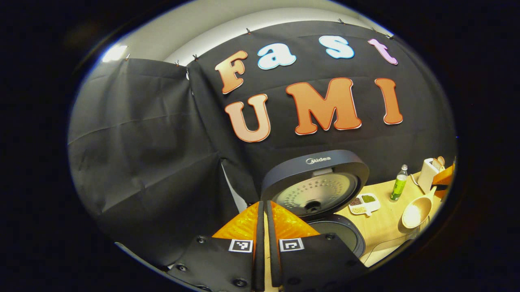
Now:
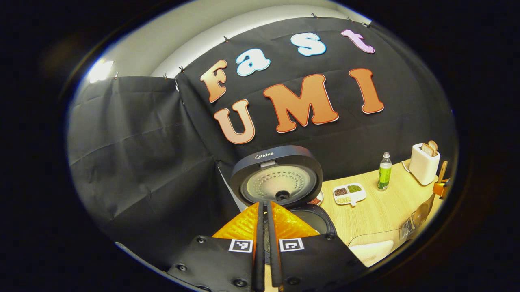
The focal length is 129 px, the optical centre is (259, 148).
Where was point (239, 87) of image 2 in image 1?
[258, 81]
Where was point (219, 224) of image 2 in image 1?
[217, 225]
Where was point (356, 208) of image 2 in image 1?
[371, 218]
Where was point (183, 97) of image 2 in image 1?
[193, 86]
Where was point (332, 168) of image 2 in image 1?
hidden
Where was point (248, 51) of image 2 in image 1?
[272, 45]
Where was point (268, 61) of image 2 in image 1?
[293, 57]
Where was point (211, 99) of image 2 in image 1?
[224, 91]
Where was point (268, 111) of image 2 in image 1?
[288, 110]
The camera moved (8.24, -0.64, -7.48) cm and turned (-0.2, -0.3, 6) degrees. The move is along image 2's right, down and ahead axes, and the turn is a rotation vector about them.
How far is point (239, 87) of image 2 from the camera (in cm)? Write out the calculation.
Match in image 1: (258, 81)
Lens distortion: too large to triangulate
Depth by eye ≈ 75.9 cm
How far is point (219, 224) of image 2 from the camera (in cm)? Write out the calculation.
Match in image 1: (217, 225)
Lens distortion: too large to triangulate
Depth by eye ≈ 90.1 cm
